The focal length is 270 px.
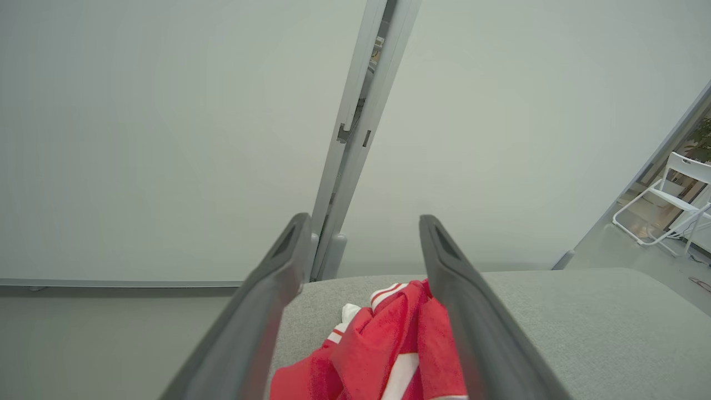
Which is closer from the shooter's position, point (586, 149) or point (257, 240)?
point (257, 240)

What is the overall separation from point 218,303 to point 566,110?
0.969 metres

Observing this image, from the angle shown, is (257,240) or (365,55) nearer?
(365,55)

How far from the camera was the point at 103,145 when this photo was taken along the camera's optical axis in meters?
0.423

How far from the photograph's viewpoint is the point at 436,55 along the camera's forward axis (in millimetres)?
494

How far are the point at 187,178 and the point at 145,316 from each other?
0.352 m

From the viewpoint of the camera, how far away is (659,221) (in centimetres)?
238.2

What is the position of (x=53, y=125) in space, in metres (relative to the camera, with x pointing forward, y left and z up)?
(0.388, 0.458, 0.113)

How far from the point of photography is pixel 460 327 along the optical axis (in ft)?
0.238

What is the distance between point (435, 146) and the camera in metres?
0.600

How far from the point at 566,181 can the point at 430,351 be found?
835mm

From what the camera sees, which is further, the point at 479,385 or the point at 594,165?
the point at 594,165

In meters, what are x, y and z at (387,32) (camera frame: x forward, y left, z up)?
(0.455, -0.055, 0.282)

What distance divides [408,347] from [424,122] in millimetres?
456

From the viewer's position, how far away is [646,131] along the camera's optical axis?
0.767 metres

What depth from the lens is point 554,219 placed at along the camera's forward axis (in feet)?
2.865

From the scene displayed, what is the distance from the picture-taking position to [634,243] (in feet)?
7.255
